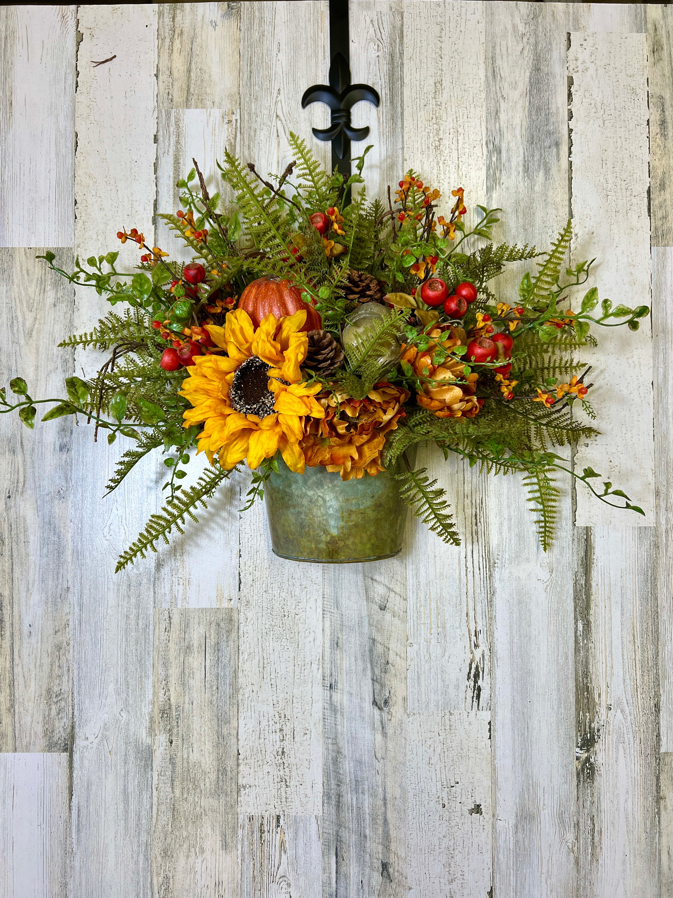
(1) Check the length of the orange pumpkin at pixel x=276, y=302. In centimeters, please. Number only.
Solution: 8.4
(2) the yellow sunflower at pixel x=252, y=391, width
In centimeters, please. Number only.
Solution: 15.5
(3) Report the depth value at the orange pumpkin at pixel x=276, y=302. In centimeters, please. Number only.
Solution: 84.0
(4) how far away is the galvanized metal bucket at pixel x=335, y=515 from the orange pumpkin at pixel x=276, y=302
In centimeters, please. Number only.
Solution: 24.7
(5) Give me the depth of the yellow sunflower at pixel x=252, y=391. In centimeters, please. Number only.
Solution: 81.6
